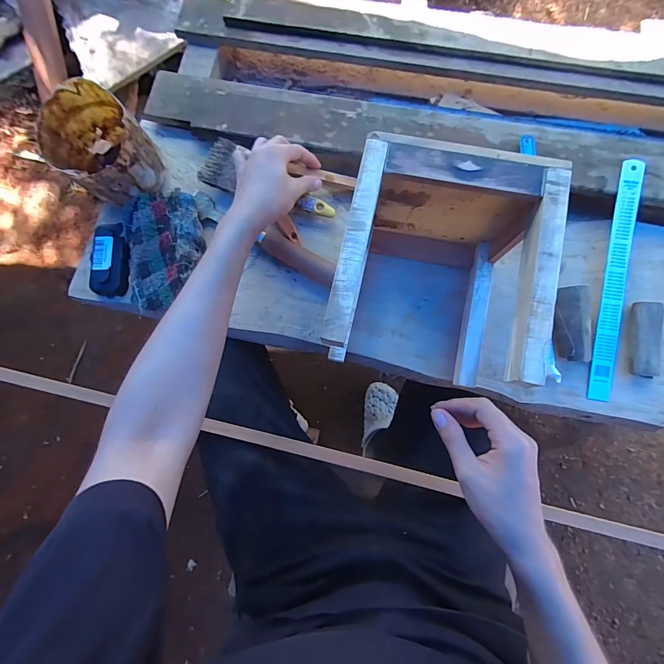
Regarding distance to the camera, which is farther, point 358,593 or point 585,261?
point 585,261

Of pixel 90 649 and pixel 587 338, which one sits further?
pixel 587 338

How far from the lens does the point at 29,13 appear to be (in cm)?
109.4

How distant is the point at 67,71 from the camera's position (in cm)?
118.7

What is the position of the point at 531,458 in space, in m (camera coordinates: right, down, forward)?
(0.180, 0.114, 0.314)

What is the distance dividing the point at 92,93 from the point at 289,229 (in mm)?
297

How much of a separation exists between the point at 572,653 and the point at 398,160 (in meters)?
0.447

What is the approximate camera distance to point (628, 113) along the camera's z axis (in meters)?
0.560

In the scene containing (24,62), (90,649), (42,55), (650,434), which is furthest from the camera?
(24,62)

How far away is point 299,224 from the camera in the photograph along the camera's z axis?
52.0 centimetres

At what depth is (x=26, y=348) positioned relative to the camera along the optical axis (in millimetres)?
1249

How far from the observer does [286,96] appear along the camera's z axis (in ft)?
1.736

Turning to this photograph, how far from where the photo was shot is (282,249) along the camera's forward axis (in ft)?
1.626

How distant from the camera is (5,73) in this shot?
1.278m

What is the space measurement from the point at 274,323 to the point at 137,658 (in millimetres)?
361

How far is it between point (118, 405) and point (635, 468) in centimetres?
137.1

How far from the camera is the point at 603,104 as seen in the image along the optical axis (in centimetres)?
56.6

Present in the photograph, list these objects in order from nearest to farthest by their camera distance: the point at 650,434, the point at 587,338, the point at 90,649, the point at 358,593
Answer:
the point at 90,649
the point at 358,593
the point at 587,338
the point at 650,434

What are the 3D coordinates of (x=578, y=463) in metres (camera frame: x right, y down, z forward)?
(0.743, 0.396, 1.051)

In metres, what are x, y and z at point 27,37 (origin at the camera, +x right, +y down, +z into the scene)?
(-1.004, -0.970, 1.151)

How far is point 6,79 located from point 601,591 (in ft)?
8.453

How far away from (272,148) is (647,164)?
49.9 cm

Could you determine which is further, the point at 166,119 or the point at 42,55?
the point at 42,55
